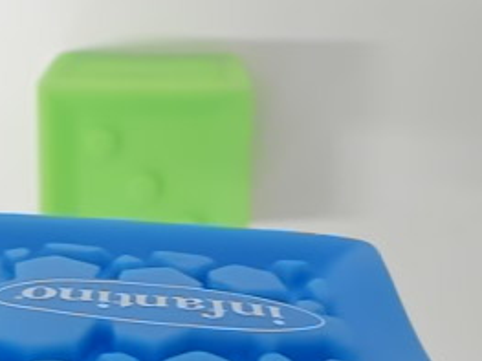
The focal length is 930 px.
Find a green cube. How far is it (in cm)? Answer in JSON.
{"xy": [145, 131], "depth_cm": 22.6}
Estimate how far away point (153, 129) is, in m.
0.23
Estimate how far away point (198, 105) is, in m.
0.22
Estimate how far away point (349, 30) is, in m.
0.27
